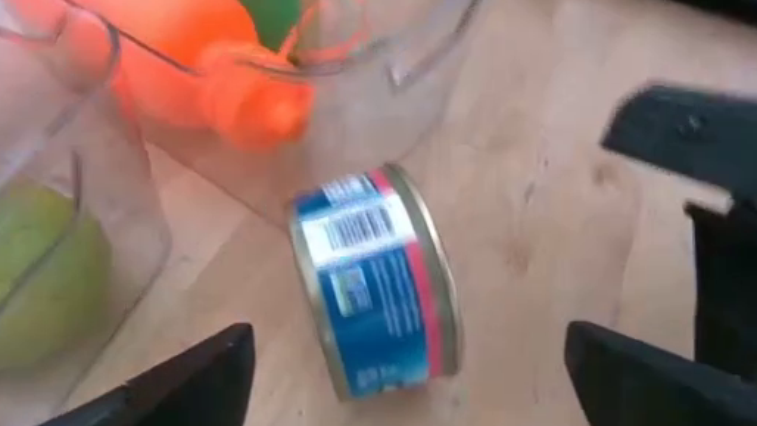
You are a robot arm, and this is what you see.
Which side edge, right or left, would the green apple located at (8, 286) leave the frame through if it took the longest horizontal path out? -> right
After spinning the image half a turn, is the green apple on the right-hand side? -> yes
